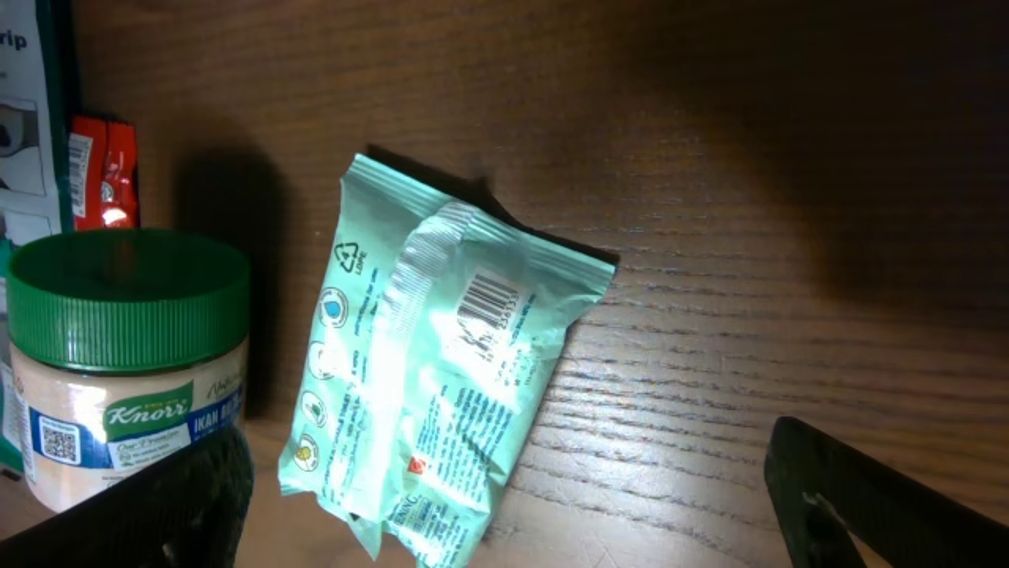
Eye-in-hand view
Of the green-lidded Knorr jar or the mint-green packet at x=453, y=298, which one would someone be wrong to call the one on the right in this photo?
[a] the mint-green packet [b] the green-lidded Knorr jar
b
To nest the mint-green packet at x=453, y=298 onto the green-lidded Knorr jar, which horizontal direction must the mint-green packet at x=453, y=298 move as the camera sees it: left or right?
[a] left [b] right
a
